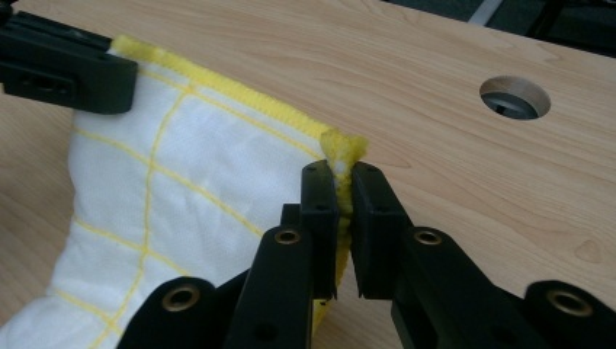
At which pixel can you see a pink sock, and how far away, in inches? This image doesn't seem to have a pink sock in it.
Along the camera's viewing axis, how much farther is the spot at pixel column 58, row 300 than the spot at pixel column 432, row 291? 4.1 inches, approximately.
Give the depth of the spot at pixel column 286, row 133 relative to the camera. That's 4.0 inches.
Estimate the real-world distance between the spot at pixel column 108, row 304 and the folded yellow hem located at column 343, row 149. I get 5.5 inches.
